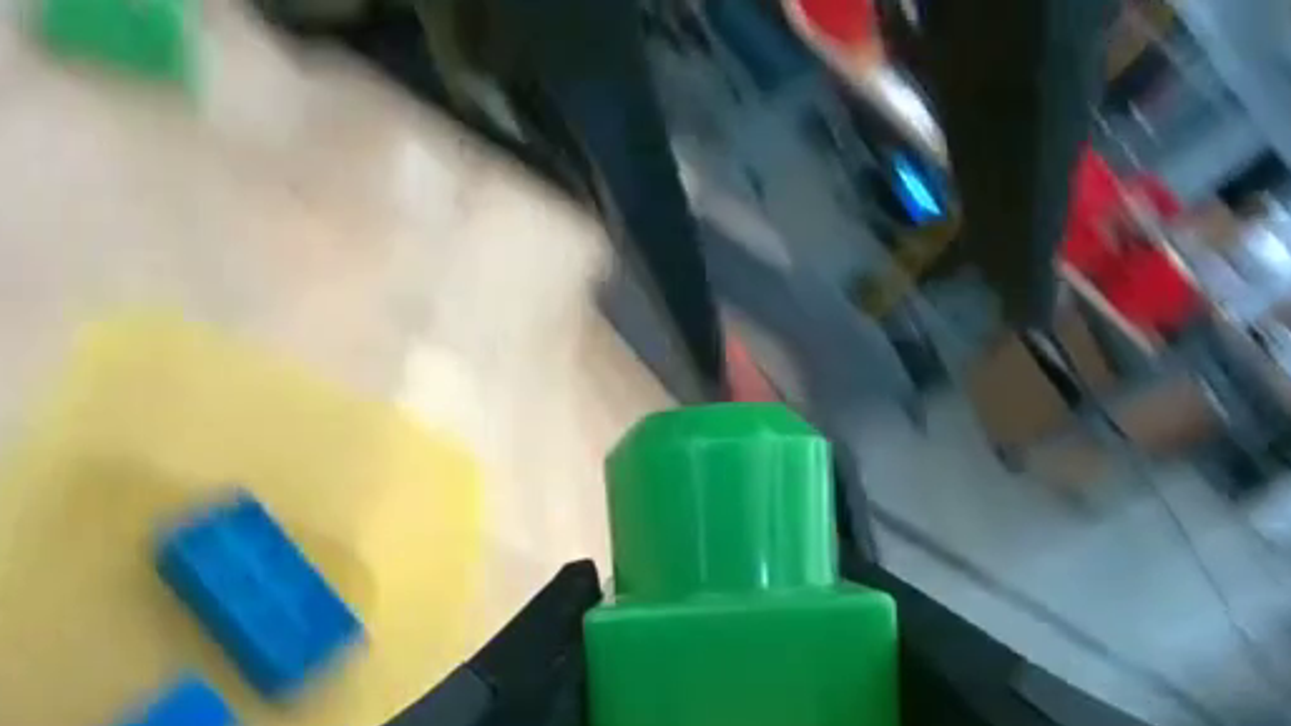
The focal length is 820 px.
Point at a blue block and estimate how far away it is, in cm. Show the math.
Location: (270, 611)
Opposite edges: (192, 518), (318, 668)
Apparent size = √((318 − 192)² + (668 − 518)²) = 196 px
True size ≈ 6.0 cm
Depth = focal length × true size ÷ apparent size = 820 × 6.0 ÷ 196 = 25.1 cm
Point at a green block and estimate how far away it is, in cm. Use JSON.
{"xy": [141, 41], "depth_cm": 35.9}
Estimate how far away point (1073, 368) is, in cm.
329.0
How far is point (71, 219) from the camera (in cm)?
30.6
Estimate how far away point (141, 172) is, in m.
0.340
